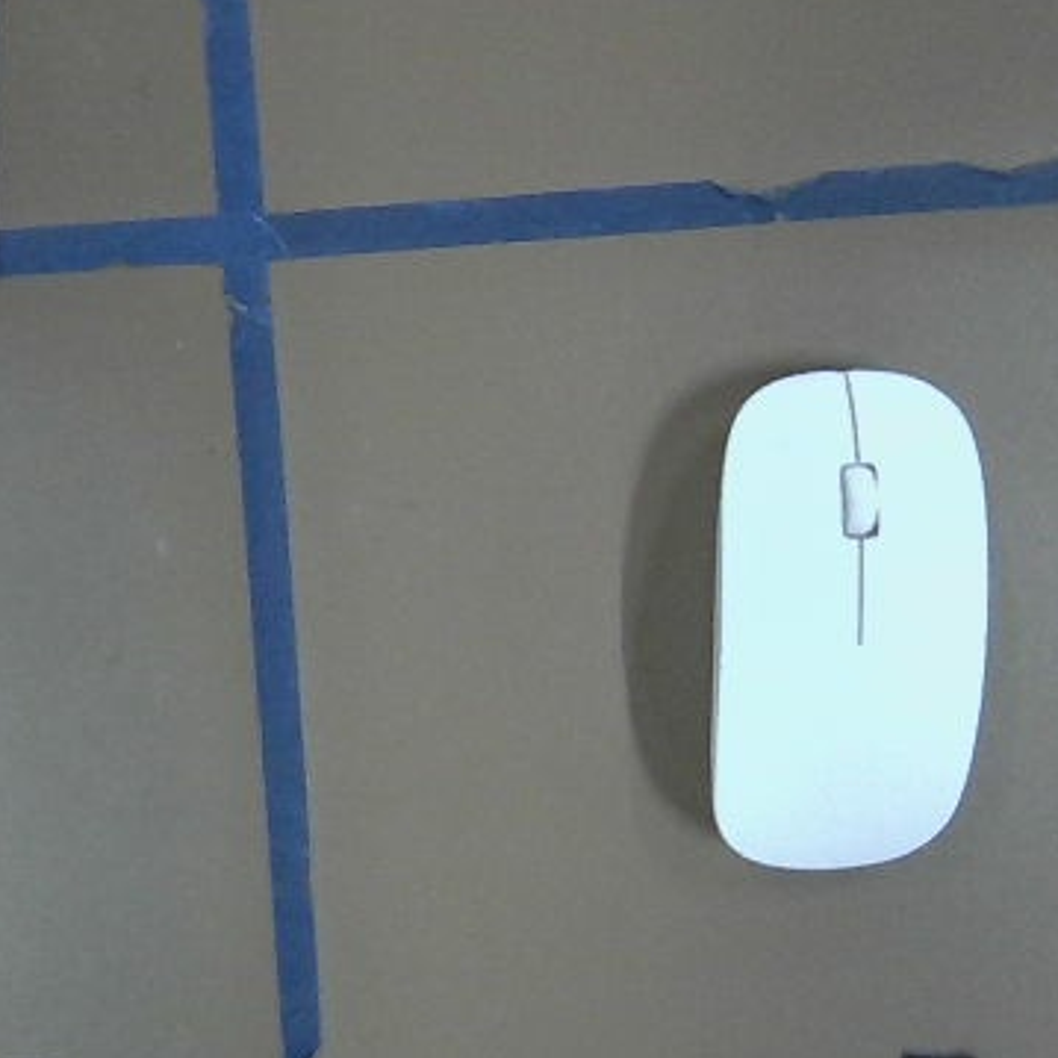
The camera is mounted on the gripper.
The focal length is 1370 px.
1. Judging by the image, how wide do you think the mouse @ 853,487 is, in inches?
Approx. 2.3 in
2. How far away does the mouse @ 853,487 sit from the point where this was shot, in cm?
Approx. 28.8 cm
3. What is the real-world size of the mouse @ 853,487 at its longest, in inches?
Approx. 4.3 in
